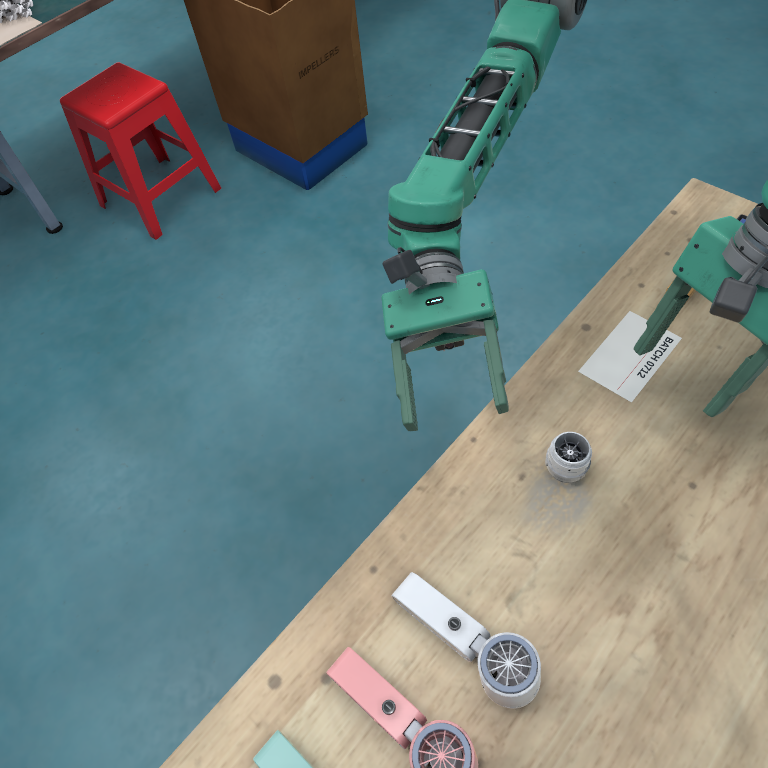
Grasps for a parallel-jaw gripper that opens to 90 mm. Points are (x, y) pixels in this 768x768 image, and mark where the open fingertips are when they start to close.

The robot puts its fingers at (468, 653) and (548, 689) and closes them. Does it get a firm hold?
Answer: Yes

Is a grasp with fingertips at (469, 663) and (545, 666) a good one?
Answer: Yes

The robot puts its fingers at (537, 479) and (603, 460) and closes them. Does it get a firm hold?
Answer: Yes

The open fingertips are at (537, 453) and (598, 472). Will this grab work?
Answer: Yes

